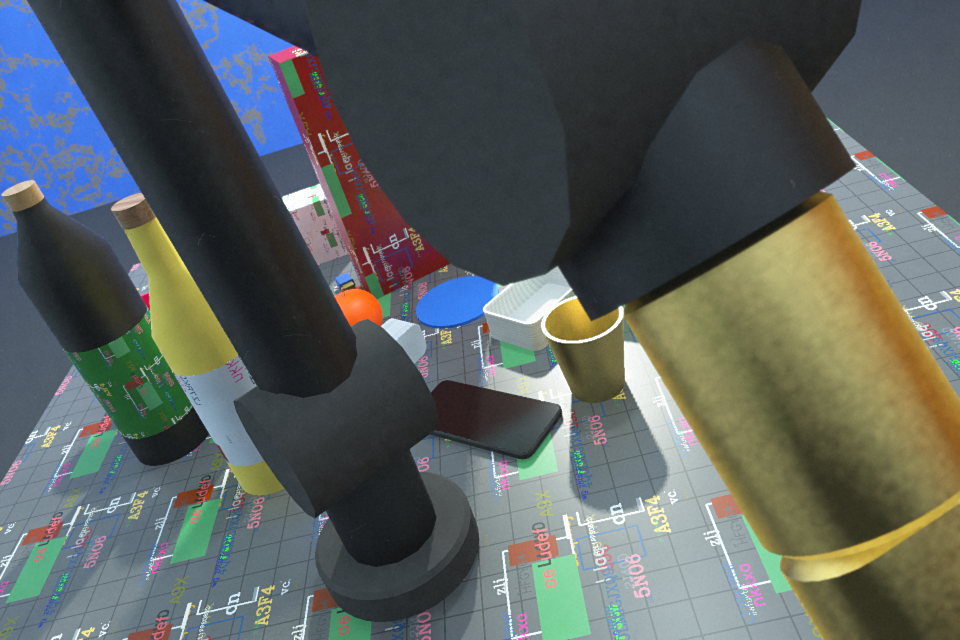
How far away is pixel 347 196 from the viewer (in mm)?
970

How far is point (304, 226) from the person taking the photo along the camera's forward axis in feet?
3.729

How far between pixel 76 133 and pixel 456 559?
3545 millimetres

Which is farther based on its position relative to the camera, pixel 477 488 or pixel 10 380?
pixel 10 380

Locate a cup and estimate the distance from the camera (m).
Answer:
(588, 358), 0.732 m

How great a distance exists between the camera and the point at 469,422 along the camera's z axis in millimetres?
784

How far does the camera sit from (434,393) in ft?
2.742

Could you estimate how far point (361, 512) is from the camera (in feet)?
1.958

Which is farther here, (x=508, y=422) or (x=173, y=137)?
(x=508, y=422)

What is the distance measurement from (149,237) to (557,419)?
38.8 cm

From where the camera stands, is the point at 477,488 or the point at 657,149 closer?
the point at 657,149

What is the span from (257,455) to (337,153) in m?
0.369

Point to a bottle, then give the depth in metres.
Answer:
[102,327], 0.783 metres

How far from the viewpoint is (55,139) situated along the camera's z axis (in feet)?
11.664

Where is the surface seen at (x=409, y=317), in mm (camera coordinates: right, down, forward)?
(-85, -3, 987)

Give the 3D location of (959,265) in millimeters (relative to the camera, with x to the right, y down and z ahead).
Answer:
(466, -53, 796)

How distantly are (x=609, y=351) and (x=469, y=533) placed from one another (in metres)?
0.208

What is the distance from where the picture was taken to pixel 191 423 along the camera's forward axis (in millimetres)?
873

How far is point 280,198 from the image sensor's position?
54.2 cm
